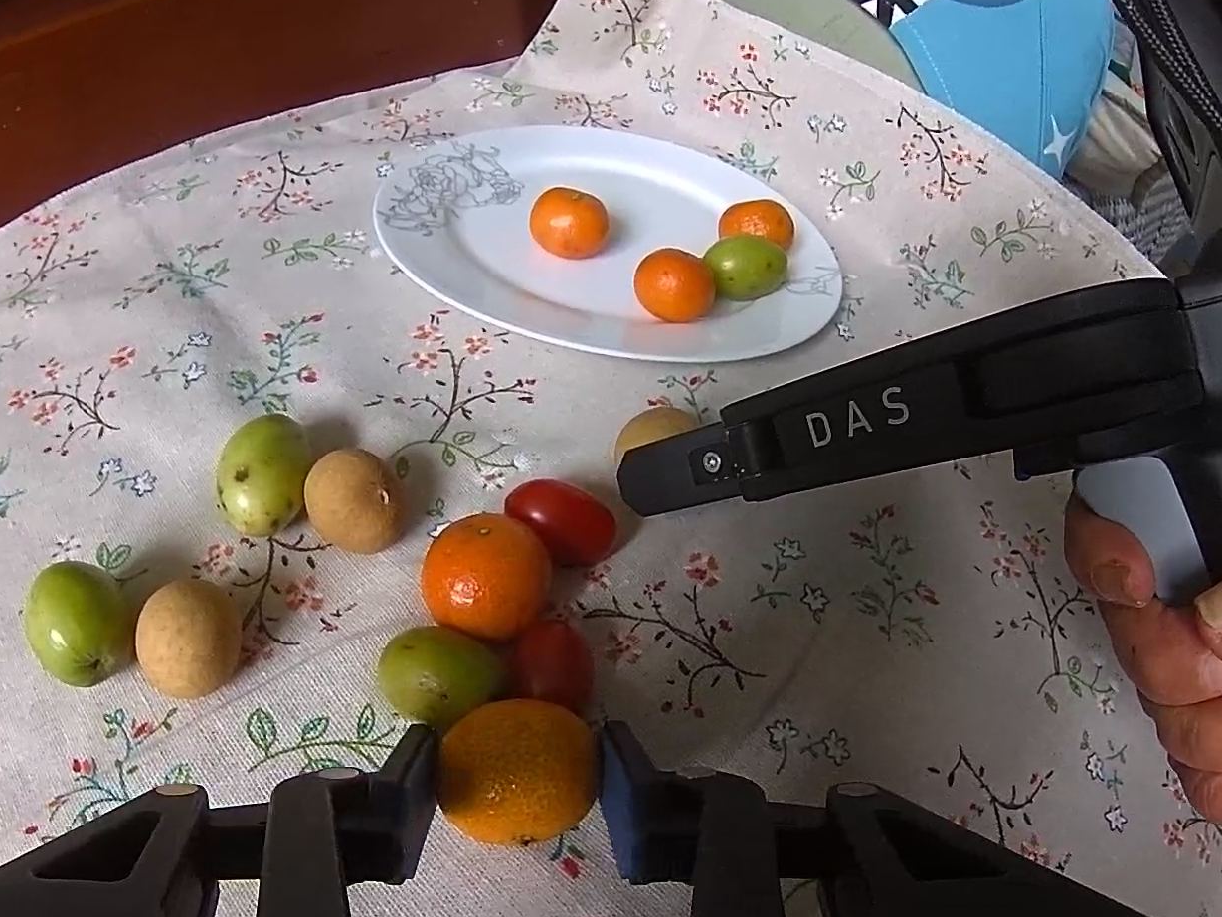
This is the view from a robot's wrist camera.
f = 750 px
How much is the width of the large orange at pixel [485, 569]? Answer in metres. Roughly 0.032 metres.
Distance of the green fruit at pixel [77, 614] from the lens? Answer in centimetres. It's about 15.8 centimetres away.
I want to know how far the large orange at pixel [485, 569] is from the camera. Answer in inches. About 6.9 inches.
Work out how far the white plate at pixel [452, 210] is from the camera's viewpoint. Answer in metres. Roughly 0.303 metres.
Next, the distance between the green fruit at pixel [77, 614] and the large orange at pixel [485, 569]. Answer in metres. Just about 0.102 metres.
